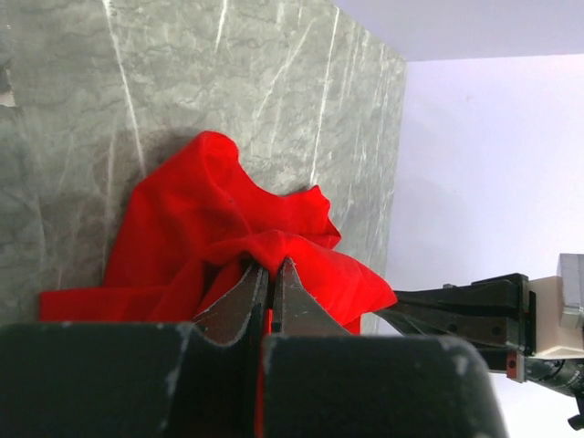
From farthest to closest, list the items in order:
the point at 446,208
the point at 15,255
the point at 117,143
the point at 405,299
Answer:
the point at 446,208, the point at 405,299, the point at 117,143, the point at 15,255

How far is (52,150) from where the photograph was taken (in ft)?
0.41

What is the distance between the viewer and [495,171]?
0.60m

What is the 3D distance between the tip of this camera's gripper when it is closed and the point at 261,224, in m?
0.09

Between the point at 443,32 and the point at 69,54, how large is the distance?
1.429 ft

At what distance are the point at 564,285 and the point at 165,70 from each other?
0.882ft

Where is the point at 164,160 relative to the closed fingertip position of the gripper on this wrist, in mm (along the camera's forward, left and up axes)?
(23, 55, 47)

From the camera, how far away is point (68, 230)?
13.6cm

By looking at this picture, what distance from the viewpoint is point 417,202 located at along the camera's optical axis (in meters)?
0.67

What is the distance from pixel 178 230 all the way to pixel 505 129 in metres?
0.60

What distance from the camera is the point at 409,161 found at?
2.155 feet

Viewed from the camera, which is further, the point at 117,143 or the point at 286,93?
the point at 286,93

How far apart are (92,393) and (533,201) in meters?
0.69

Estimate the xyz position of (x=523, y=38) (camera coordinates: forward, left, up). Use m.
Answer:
(0.452, -0.297, 0.233)

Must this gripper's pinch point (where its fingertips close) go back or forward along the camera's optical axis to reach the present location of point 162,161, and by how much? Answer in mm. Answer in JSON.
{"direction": "forward", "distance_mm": 22}

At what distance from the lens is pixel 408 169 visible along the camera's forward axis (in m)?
0.66

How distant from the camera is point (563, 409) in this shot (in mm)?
631

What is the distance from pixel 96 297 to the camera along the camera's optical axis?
0.14m

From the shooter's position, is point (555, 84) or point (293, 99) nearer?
point (293, 99)

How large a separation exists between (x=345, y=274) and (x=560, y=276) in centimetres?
15.5

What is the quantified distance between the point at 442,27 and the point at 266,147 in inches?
11.99

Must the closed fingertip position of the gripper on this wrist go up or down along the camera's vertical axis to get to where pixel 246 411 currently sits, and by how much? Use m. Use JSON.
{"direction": "down", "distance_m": 0.018}

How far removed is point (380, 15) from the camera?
365 millimetres

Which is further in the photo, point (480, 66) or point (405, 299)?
point (480, 66)

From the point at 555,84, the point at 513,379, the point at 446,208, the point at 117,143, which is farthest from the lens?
the point at 446,208

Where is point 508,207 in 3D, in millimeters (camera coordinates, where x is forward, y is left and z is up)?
(598, -368, 23)

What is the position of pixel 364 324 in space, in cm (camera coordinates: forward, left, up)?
(60.5, -12.5, -17.5)
